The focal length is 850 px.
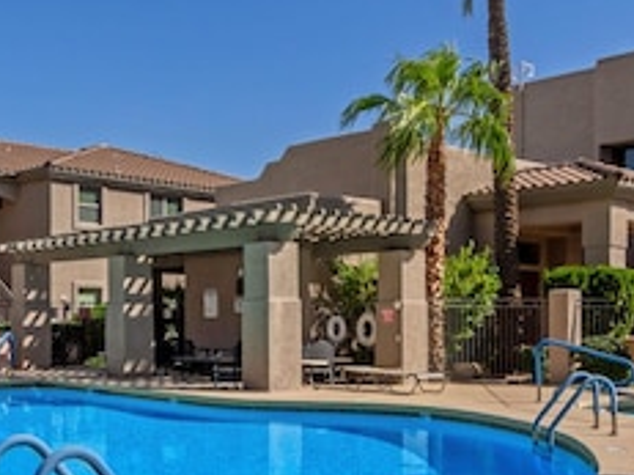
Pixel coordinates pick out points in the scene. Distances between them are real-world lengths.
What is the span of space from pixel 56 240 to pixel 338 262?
748 cm

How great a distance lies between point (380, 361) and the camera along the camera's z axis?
63.5 feet

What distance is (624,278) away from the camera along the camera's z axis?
67.2 ft

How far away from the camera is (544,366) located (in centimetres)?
1897

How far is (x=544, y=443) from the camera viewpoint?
11345mm

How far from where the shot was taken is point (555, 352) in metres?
19.0

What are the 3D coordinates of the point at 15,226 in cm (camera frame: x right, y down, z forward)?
(-1079, -30, 3010)

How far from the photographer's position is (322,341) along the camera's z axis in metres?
21.3

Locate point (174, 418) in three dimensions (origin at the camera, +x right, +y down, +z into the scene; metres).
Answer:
(-2.72, 3.48, 15.77)

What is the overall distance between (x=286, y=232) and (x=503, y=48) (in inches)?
335

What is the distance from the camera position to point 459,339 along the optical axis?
20.9 m

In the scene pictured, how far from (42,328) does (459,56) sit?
44.6ft

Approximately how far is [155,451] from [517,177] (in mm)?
14425

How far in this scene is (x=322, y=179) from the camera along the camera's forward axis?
25.6 m

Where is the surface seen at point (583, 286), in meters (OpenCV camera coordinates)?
(6.40, 1.26, 20.53)

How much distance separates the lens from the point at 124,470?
36.0 feet

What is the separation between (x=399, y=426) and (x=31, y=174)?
19318 mm
